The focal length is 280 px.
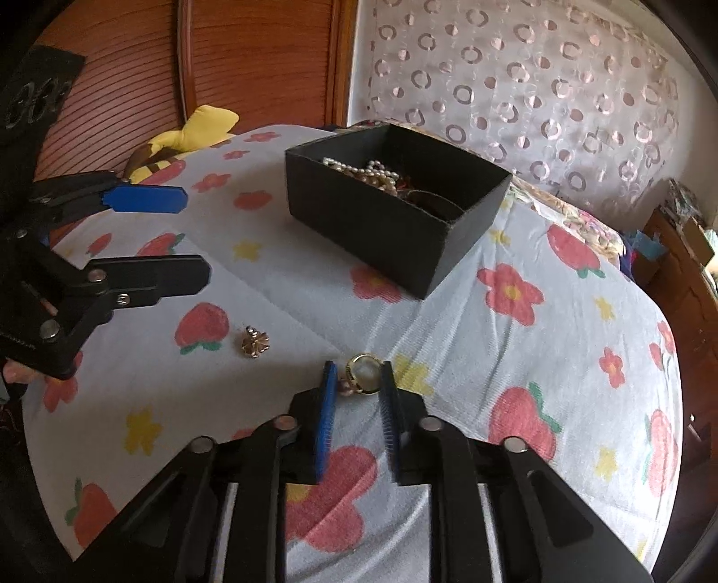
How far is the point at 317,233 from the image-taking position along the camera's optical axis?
199 millimetres

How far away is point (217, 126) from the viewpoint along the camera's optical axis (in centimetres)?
50.9

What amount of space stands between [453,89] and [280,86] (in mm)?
1308

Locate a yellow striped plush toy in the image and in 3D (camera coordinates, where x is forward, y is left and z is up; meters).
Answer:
(198, 130), at (0.484, 0.383, 0.410)

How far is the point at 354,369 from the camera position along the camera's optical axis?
0.406 feet

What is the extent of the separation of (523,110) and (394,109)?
3.198 ft

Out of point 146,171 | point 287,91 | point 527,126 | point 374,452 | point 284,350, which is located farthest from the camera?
point 527,126

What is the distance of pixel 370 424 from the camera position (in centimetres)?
11.7

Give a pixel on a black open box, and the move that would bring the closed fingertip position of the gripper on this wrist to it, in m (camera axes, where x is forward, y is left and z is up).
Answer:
[373, 215], offset (0.020, -0.007, 0.085)

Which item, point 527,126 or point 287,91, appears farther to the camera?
point 527,126

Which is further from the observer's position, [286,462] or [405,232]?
[405,232]

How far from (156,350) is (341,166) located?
194 mm

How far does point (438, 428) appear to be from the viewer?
73 mm

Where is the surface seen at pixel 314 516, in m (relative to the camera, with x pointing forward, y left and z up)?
(0.088, 0.018, -0.089)

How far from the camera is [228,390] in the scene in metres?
0.120

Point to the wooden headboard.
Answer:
(251, 63)

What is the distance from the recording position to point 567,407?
12.2 cm

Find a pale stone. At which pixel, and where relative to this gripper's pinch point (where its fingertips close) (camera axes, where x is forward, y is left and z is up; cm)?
[365,375], offset (-0.7, -0.2, 0.3)

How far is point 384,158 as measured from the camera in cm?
24.5

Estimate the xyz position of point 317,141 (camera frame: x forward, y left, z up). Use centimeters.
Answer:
(18.1, 3.0, 12.1)

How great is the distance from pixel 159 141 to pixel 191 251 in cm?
53.4
